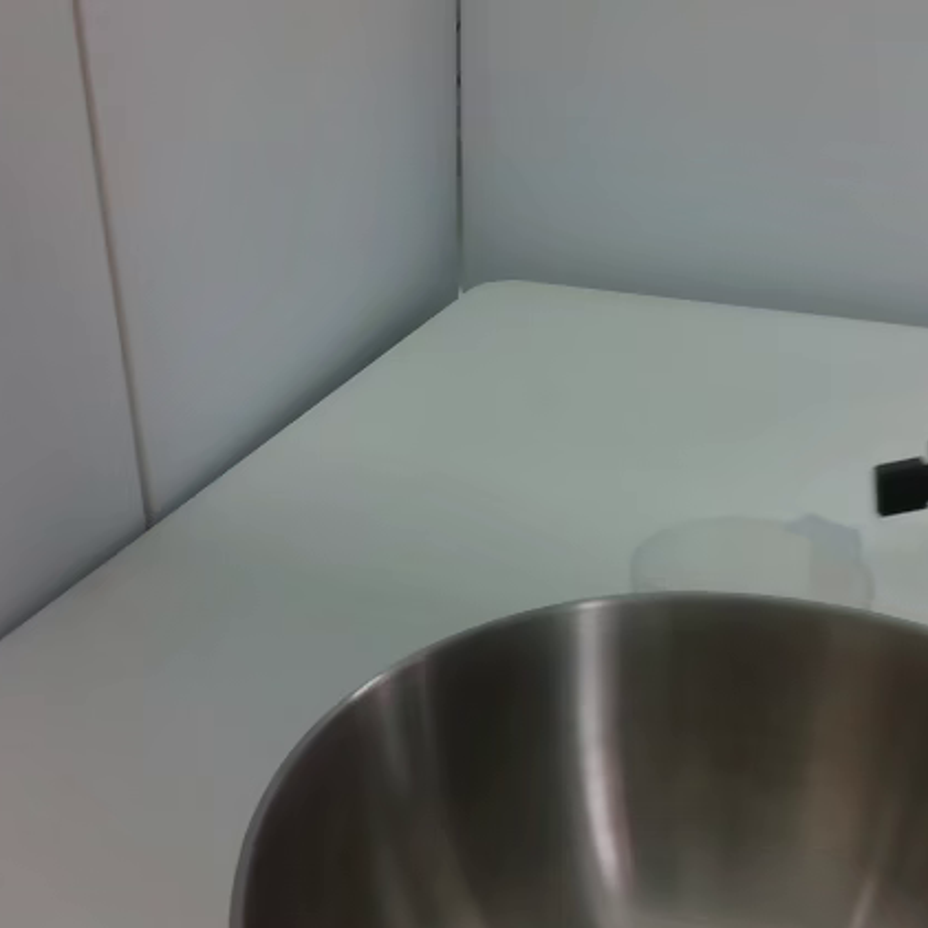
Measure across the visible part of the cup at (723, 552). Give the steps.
Real size ≈ 9.1 cm
Endpoints: (641, 546), (870, 564)
Size in the image = √((870 - 641)² + (564 - 546)²) = 230 px
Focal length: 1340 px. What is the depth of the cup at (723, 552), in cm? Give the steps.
Depth = focal length × real size / size in the image = 1340 × 9.1 / 230 = 53.0 cm
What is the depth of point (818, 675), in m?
0.362
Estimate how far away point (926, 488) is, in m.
0.472
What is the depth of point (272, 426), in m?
0.697
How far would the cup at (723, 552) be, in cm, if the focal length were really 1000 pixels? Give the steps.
Depth = focal length × real size / size in the image = 1000 × 9.1 / 230 = 39.6 cm
